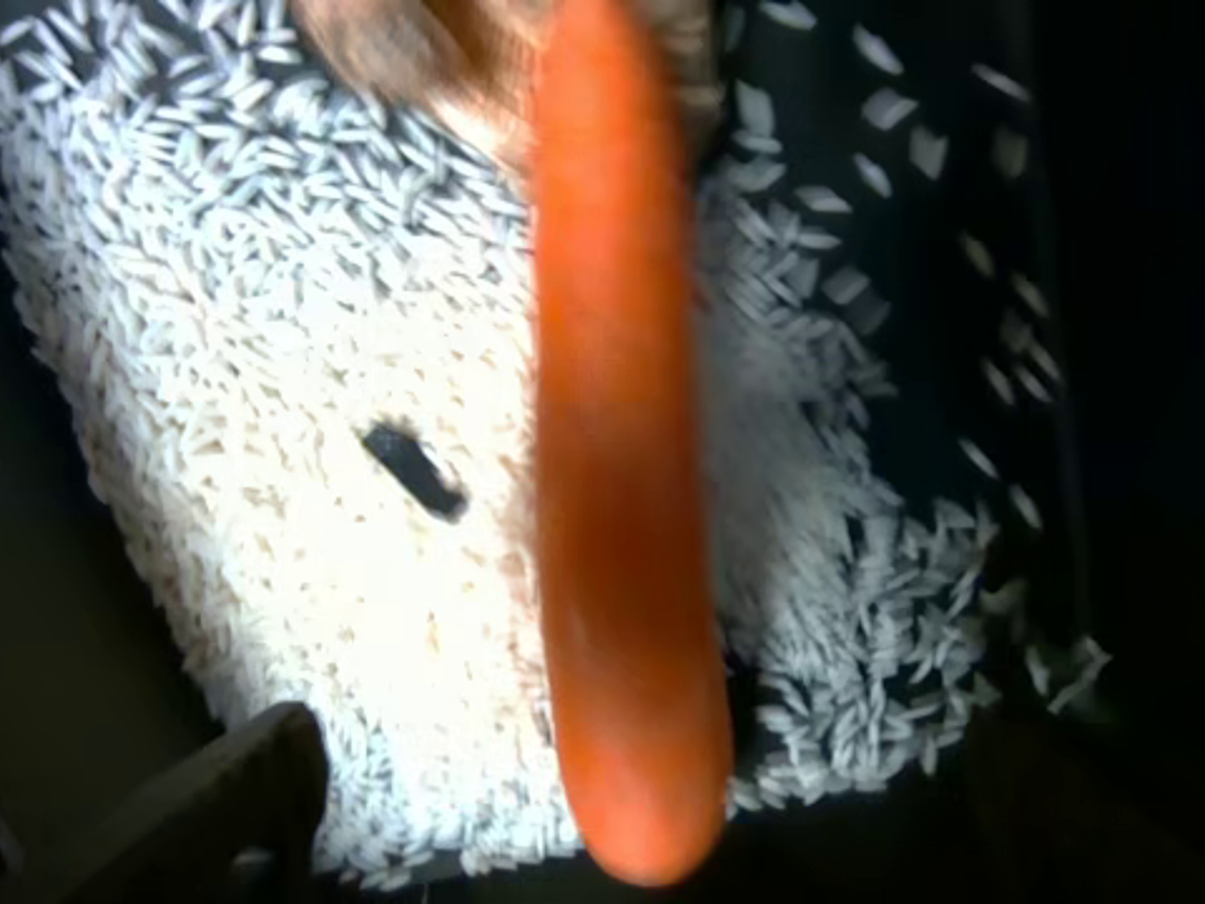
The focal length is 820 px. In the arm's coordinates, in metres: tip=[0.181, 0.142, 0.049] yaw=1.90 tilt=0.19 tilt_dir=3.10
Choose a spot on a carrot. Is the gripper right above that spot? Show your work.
Carrot: at (626, 586)
Going straight down, the gripper lands at: (635, 659)
Gap right in the picture ≈ -0.001 m
Gap up in the picture ≈ 0.010 m
Picture right, in the arm's axes = (cos(yaw), sin(yaw)) = (cos(1.90), sin(1.90)) = (-0.323, 0.946)
Picture up, in the arm's axes = (-sin(yaw), cos(yaw)) = (-0.946, -0.323)
Move = gap right × picture right + gap up × picture up = -0.001 × (-0.323, 0.946) + 0.010 × (-0.946, -0.323) = (-0.009, -0.004) m
Target = tip + move = (0.181, 0.142) + (-0.009, -0.004) = (0.172, 0.138) m
Length of the move = √((-0.009)² + (-0.004)²) = 0.010 m
Lined up (within 0.02 m)? 0.010 < 0.02, so yes
